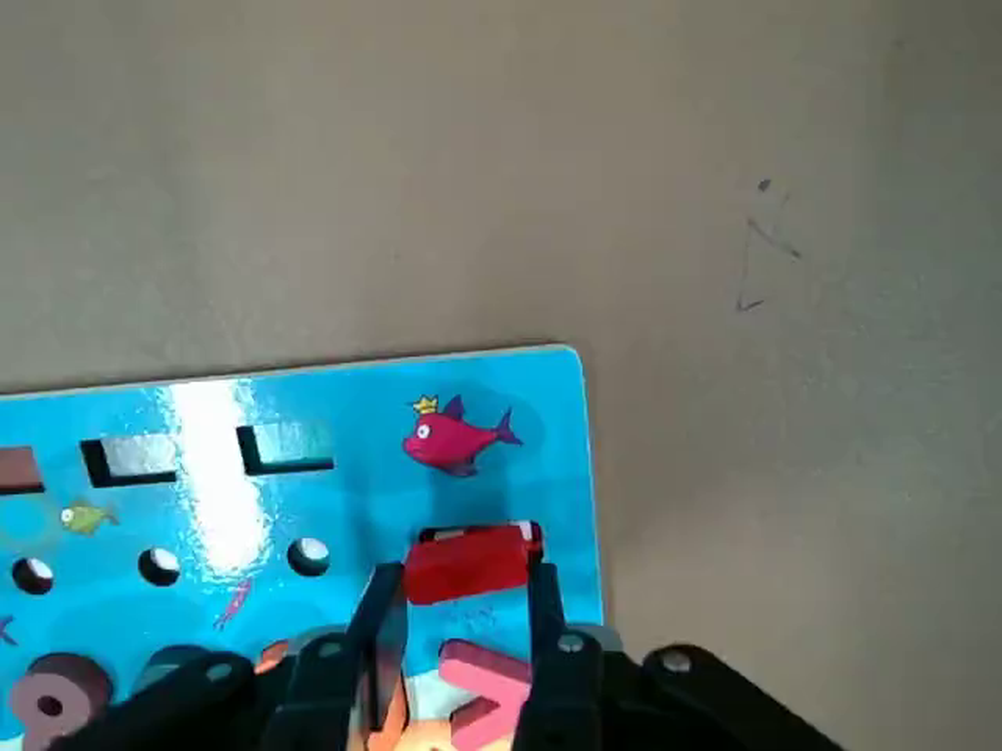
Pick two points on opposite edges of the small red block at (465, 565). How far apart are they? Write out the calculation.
Real span: about 1.5 cm
Endpoints: (459, 536), (471, 594)
Span in the image = sqrt((471 - 459)^2 + (594 - 536)^2) = 59 px
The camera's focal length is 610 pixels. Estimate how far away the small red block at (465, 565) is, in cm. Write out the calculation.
Depth = focal length * real span / span in the image = 610 * 1.5 / 59 = 15.5 cm
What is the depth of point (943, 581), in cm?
16.6
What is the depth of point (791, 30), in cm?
13.5
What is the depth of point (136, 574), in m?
0.172
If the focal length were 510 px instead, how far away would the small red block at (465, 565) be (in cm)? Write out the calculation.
Depth = focal length * real span / span in the image = 510 * 1.5 / 59 = 13.0 cm
